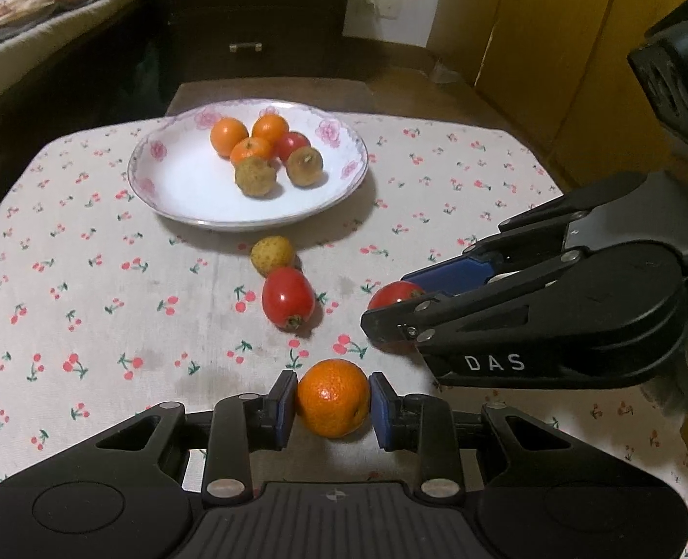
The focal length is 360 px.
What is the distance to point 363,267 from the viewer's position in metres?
0.236

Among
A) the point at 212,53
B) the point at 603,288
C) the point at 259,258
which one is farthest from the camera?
the point at 212,53

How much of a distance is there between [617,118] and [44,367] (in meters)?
0.943

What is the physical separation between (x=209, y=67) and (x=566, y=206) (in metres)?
1.053

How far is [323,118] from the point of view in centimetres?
30.6

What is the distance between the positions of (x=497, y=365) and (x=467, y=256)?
0.084m

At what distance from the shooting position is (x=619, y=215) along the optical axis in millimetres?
104

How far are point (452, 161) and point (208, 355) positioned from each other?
292mm

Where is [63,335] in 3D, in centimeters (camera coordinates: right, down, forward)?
(-16.8, 3.2, 16.8)

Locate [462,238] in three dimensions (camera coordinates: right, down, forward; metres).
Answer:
(0.092, -0.032, 0.271)

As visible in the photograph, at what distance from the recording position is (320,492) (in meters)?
0.058

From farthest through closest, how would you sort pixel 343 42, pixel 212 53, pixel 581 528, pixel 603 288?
pixel 343 42, pixel 212 53, pixel 603 288, pixel 581 528

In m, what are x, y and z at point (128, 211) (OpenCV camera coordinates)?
(-0.165, -0.054, 0.241)

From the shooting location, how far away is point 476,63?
999mm

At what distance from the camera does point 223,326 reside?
19.5 centimetres

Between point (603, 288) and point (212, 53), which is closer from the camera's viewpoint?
point (603, 288)

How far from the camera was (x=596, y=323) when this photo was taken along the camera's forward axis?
7.0cm

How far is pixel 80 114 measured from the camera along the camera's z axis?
446 mm

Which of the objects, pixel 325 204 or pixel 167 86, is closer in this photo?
pixel 325 204

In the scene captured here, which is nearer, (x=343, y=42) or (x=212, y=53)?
(x=212, y=53)

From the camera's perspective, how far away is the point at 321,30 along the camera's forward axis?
2.843 feet

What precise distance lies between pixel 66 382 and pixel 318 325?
151 mm
